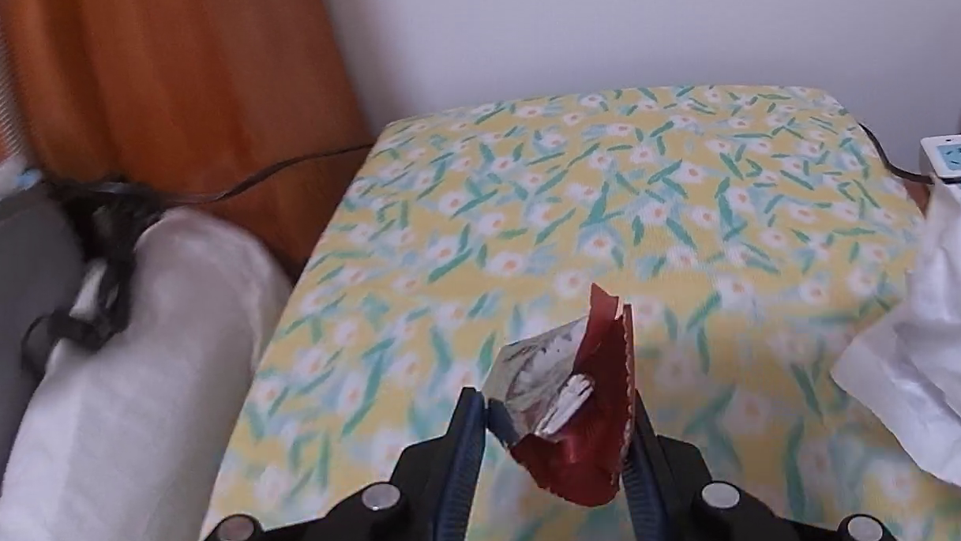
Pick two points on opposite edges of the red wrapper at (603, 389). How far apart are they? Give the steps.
True size ≈ 3.9 cm
Opposite edges: (553, 492), (632, 332)
Size in pixels = √((632 − 553)² + (492 − 332)²) = 178 px
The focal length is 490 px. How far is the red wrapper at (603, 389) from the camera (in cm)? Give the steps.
Distance = focal length × true size ÷ size in pixels = 490 × 3.9 ÷ 178 = 10.7 cm
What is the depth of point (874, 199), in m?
0.252
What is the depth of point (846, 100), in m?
0.379
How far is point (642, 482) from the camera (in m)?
0.086
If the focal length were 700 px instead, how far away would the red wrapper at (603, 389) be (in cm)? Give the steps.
Distance = focal length × true size ÷ size in pixels = 700 × 3.9 ÷ 178 = 15.3 cm
